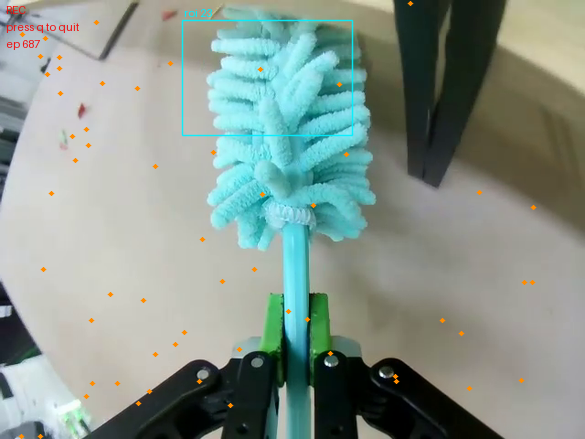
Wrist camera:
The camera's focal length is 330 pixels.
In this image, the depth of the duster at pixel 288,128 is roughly 0.11 m.
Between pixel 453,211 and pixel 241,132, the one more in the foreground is pixel 241,132.
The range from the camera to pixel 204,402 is 0.09 m.
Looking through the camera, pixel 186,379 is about 0.09 m away.
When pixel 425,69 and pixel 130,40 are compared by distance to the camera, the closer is pixel 425,69.
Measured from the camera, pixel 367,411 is 0.09 m away.
